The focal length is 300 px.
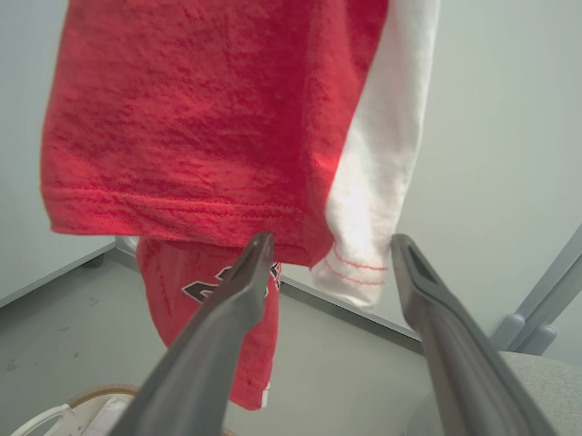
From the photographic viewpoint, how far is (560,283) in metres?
0.535

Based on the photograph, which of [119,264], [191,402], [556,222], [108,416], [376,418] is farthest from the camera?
[119,264]

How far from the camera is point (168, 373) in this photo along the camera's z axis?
6.3cm

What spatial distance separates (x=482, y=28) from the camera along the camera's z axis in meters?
0.439

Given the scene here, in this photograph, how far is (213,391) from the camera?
2.59 inches

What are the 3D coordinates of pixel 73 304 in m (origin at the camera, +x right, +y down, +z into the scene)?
(-0.486, 0.194, 0.699)

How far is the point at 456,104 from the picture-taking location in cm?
49.6

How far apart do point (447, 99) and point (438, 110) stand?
0.023m

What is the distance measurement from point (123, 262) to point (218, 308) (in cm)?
88.4

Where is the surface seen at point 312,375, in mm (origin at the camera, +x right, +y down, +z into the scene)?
(47, 347, 647)

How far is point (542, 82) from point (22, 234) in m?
0.937

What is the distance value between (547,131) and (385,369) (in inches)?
23.63

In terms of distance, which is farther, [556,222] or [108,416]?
[556,222]

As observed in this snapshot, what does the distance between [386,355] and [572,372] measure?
0.436 m

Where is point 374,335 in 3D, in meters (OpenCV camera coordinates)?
(0.224, 0.314, 0.775)

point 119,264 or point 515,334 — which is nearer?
point 515,334

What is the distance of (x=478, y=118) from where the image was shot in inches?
19.31

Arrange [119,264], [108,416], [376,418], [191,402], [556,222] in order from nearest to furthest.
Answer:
1. [191,402]
2. [108,416]
3. [556,222]
4. [376,418]
5. [119,264]

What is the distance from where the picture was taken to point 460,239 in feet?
1.902

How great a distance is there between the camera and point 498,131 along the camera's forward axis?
1.594 feet

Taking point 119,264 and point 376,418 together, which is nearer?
point 376,418

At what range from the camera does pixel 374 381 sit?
658mm

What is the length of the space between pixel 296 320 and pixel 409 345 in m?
0.310
